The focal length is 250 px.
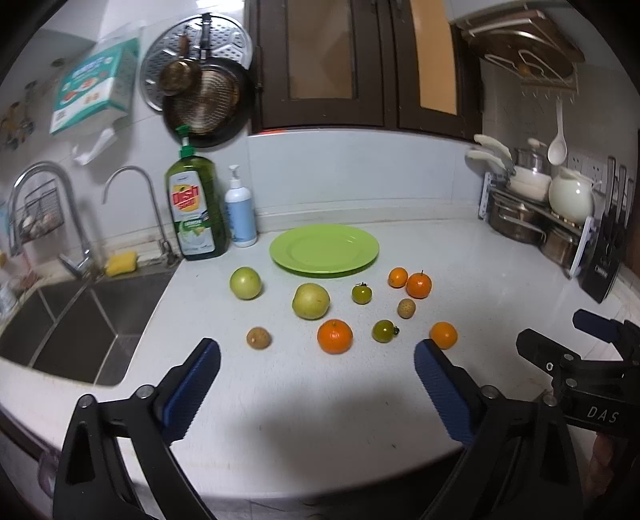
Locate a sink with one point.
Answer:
[68,328]

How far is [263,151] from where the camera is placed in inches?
20.74

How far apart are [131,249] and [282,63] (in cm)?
65.9

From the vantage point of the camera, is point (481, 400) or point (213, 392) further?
point (213, 392)

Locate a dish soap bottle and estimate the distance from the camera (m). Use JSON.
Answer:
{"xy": [196, 208], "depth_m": 0.445}

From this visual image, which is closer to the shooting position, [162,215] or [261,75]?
[261,75]

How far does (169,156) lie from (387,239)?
22.68 inches

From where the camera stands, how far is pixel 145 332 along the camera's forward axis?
0.31m

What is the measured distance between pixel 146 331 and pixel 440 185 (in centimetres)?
80.4

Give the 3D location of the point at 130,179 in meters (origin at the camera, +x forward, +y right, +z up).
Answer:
(0.478, -0.494, 0.244)

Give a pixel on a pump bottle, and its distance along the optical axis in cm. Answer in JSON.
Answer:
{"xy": [240, 212], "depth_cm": 50.3}

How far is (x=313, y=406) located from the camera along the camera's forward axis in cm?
22.3

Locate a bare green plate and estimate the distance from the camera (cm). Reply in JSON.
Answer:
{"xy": [324, 250], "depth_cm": 50.9}

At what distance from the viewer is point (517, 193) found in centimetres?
52.0

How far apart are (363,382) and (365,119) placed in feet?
2.11

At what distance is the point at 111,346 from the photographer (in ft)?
1.71

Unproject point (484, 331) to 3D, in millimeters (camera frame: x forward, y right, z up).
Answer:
(289, 243, -87)

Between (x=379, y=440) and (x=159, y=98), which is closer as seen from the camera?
(x=379, y=440)

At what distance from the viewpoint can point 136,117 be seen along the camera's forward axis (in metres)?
0.40

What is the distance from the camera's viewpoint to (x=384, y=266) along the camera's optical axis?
1.498ft

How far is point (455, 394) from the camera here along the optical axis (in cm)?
6.9
